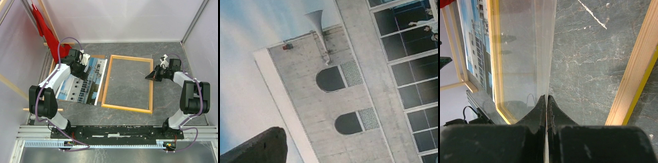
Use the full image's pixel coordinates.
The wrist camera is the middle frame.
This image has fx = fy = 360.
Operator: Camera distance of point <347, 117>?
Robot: about 25 cm
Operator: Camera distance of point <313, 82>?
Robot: about 25 cm
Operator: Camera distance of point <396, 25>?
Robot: about 22 cm
